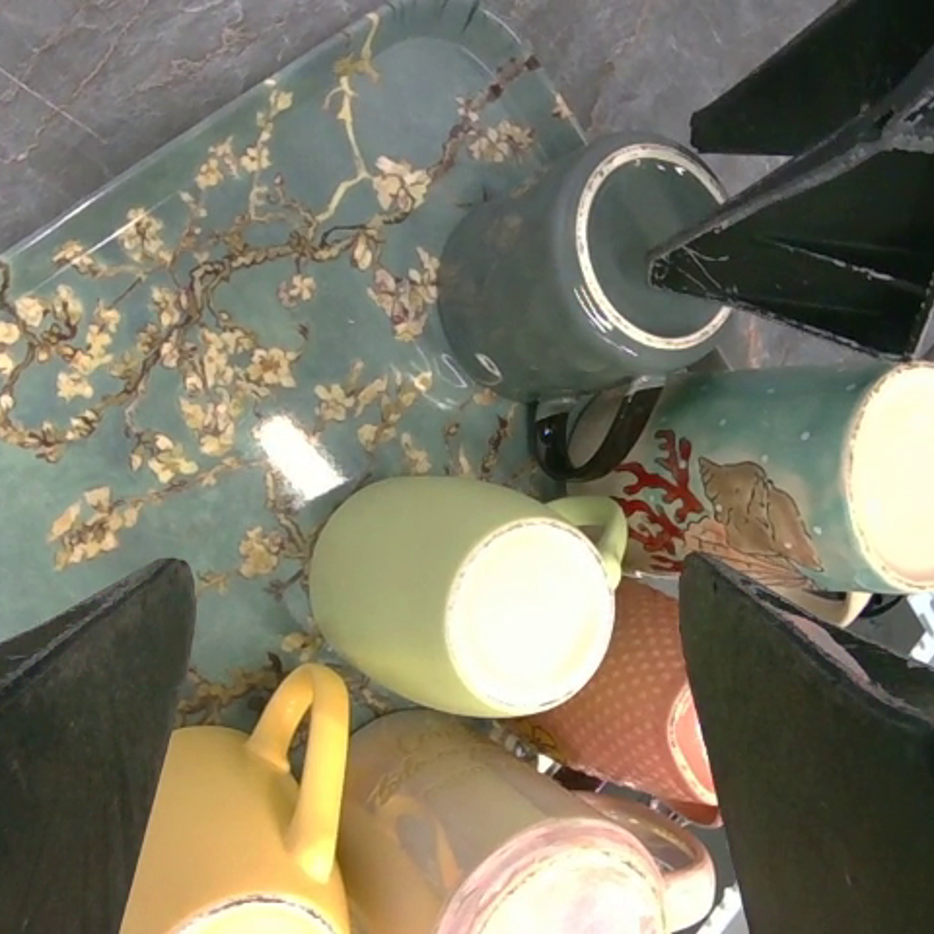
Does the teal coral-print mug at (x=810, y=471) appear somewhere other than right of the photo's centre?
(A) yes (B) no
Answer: (B) no
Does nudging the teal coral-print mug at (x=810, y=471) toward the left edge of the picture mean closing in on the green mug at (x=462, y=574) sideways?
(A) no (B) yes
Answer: (B) yes
